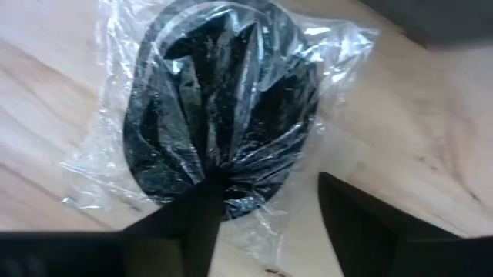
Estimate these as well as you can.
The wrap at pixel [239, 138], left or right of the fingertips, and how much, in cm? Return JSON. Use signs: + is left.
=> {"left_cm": 1.3}
